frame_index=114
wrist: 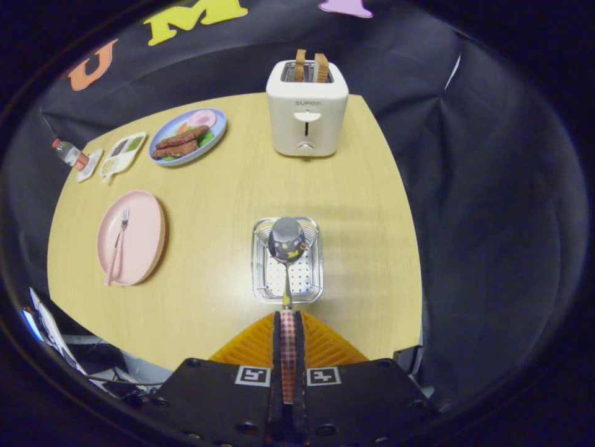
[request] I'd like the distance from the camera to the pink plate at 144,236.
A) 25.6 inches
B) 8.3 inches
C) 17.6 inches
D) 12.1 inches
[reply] D) 12.1 inches
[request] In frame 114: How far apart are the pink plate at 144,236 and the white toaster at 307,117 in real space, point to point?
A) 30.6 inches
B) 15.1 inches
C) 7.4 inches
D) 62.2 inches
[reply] B) 15.1 inches
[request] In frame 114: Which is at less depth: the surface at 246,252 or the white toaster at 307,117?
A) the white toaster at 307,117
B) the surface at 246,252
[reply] A) the white toaster at 307,117
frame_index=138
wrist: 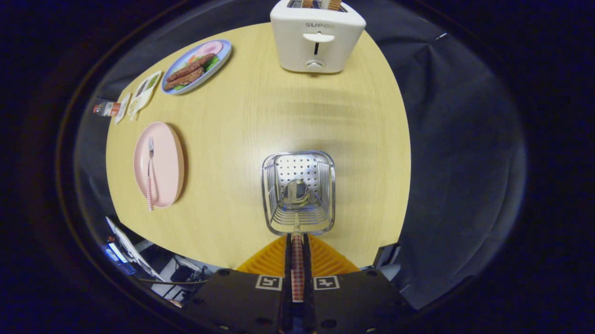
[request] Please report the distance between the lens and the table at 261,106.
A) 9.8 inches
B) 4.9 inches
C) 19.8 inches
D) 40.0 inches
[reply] A) 9.8 inches
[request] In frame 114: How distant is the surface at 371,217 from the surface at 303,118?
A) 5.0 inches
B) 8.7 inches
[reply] B) 8.7 inches
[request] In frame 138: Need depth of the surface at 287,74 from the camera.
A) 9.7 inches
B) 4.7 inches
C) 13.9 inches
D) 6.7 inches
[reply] A) 9.7 inches
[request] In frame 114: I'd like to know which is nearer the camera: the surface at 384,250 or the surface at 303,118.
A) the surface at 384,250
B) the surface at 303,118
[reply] B) the surface at 303,118
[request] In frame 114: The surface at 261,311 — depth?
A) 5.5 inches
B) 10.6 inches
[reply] B) 10.6 inches
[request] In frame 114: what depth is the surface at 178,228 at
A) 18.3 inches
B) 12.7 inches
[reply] B) 12.7 inches
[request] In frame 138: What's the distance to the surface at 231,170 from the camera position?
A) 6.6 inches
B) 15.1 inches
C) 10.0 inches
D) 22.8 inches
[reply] C) 10.0 inches
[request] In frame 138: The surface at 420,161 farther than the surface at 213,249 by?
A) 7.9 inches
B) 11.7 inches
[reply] B) 11.7 inches
